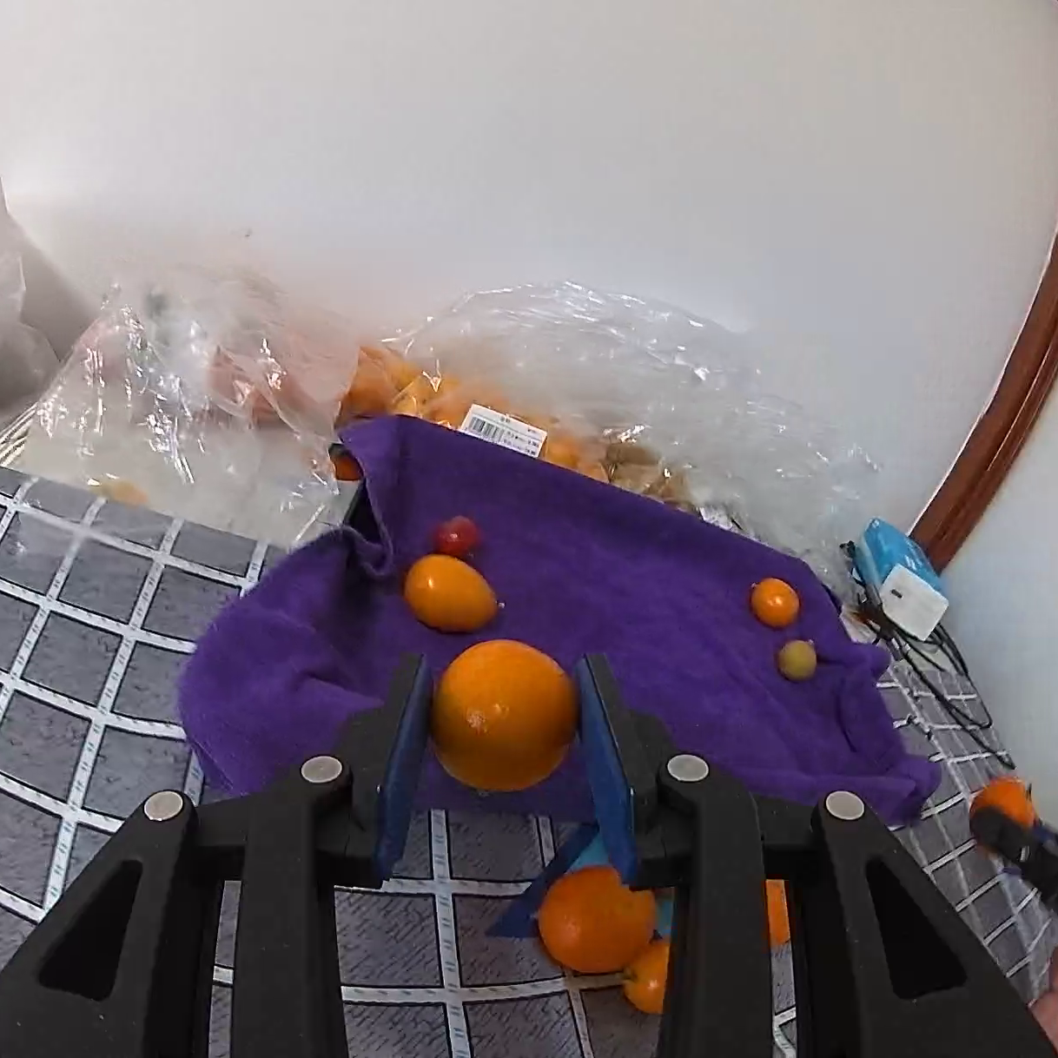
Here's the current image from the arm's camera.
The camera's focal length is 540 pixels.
Would a rightward swipe starting at the green fruit seen at column 797, row 659, as seen by the camera, head toward the red berry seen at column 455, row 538?
Answer:
No.
Assuming the lens faces north, is the red berry west or east of the green fruit seen at column 797, row 659?
Answer:
West.
